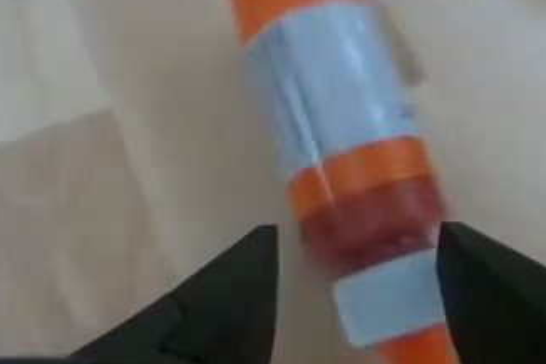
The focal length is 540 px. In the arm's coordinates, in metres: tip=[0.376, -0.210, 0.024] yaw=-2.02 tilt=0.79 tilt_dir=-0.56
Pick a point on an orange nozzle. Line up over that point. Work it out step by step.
Orange nozzle: pixel (417, 354)
Going straight down, the gripper lands at: (365, 248)
Offset right in the picture ≈ 0.011 m
Offset up in the picture ≈ -0.019 m
Picture right, in the arm's axes = (cos(yaw), sin(yaw)) = (cos(-2.02), sin(-2.02)) = (-0.434, -0.901)
Picture up, in the arm's axes = (-sin(yaw), cos(yaw)) = (0.901, -0.434)
Move = offset right · picture right + offset up · picture up = 0.011 · (-0.434, -0.901) + (-0.019) · (0.901, -0.434) = (-0.022, -0.002) m
Target = tip + move = (0.376, -0.210) + (-0.022, -0.002) = (0.354, -0.212) m
Length of the move = √((-0.022)² + (-0.002)²) = 0.022 m
Lined up before moving (within 0.02 m)? 0.022 ≥ 0.02, so no
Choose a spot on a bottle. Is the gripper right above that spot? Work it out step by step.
Bottle: pixel (357, 171)
Going straight down, the gripper lands at: (365, 248)
Offset right in the picture ≈ -0.002 m
Offset up in the picture ≈ 0.015 m
Picture right, in the arm's axes = (cos(yaw), sin(yaw)) = (cos(-2.02), sin(-2.02)) = (-0.434, -0.901)
Picture up, in the arm's axes = (-sin(yaw), cos(yaw)) = (0.901, -0.434)
Move = offset right · picture right + offset up · picture up = -0.002 · (-0.434, -0.901) + 0.015 · (0.901, -0.434) = (0.014, -0.005) m
Target = tip + move = (0.376, -0.210) + (0.014, -0.005) = (0.390, -0.215) m
Length of the move = √(0.014² + (-0.005)²) = 0.015 m
Lined up (within 0.02 m)? 0.015 < 0.02, so yes
